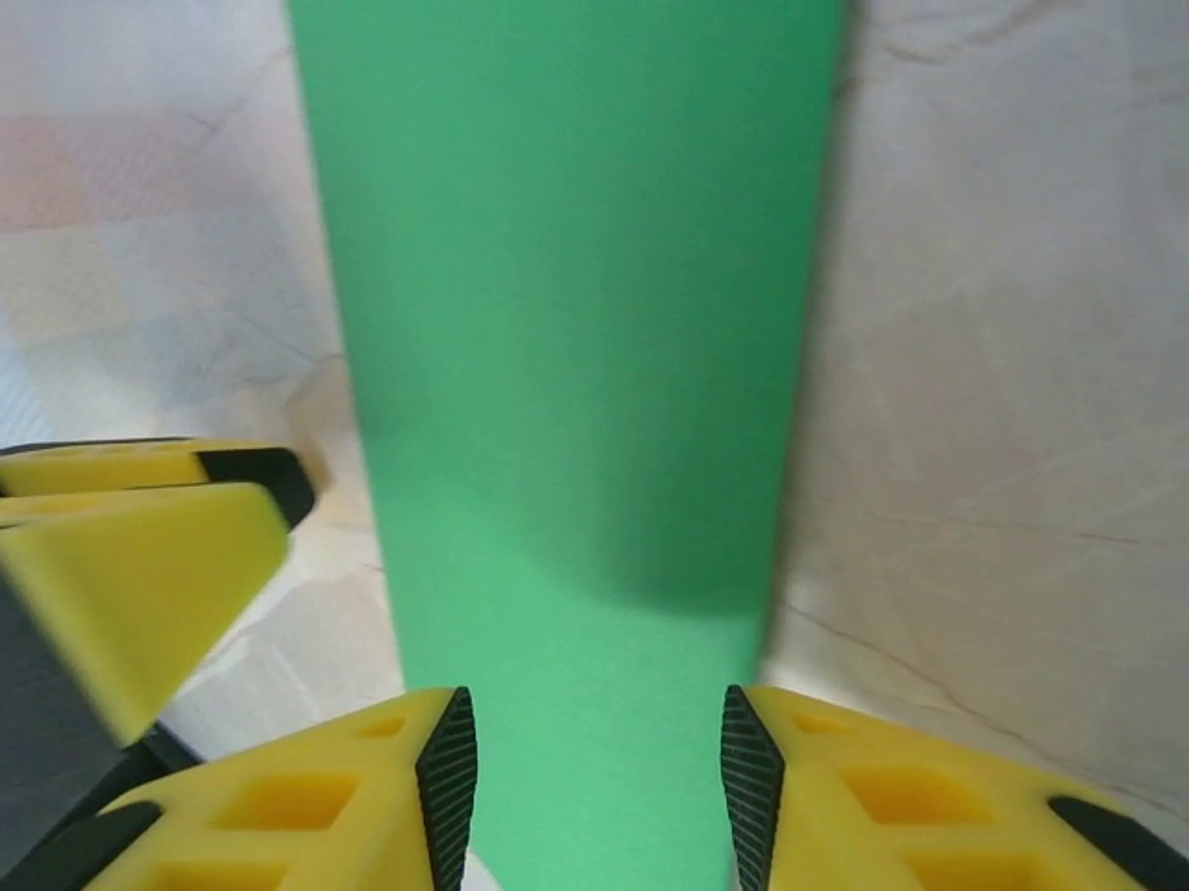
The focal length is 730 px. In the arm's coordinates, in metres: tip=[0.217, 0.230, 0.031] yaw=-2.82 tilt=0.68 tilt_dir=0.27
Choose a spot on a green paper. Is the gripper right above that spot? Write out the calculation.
Green paper: pixel (571, 184)
Spot straight below the gripper: (696, 630)
Offset right in the image ~ -0.022 m
Offset up in the image ~ 0.062 m
Image right, in the arm's axes = (cos(yaw), sin(yaw)) = (cos(-2.82), sin(-2.82)) = (-0.949, -0.316)
Image up, in the arm's axes = (-sin(yaw), cos(yaw)) = (0.316, -0.949)
Move = offset right * image right + offset up * image up = -0.022 * (-0.949, -0.316) + 0.062 * (0.316, -0.949) = (0.040, -0.052) m
Target = tip + move = (0.217, 0.230) + (0.040, -0.052) = (0.257, 0.178) m
Distance to move = sqrt(0.040**2 + (-0.052)**2) = 0.066 m
Lined up (within 0.02 m)? 0.066 >= 0.02, so no
